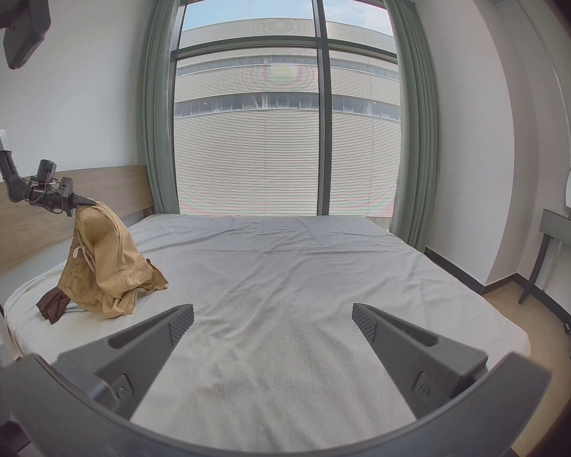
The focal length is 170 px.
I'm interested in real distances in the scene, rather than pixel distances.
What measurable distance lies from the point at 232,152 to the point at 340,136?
0.968 m

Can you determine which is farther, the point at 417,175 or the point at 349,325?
the point at 417,175

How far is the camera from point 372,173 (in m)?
1.453

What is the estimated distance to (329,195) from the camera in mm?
1477

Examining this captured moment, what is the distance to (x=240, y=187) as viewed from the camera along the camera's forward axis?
1.526m

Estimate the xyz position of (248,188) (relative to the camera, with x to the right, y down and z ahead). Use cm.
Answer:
(-33.5, -36.1, 153.6)

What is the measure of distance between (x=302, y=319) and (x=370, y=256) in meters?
0.511

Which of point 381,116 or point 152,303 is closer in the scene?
point 152,303

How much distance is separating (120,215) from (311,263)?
1401 mm

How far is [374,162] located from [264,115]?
1078 millimetres

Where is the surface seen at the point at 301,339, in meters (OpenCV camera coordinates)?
(0.042, 0.265, 0.379)

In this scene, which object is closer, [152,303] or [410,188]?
[152,303]

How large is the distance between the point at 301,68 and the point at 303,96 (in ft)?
0.969

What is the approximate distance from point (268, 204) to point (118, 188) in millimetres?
1281

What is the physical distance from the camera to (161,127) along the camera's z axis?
1.134 m

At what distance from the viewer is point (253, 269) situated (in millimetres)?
680

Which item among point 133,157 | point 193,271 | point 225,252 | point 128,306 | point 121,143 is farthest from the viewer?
point 133,157

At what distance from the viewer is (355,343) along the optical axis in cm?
35.7

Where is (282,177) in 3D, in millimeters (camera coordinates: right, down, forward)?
(-24, -457, 1533)

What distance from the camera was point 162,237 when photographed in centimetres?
91.4

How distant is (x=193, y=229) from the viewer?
41.99 inches

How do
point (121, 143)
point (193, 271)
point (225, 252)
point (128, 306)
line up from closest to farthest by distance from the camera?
point (128, 306) < point (193, 271) < point (225, 252) < point (121, 143)

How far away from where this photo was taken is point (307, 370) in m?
0.303
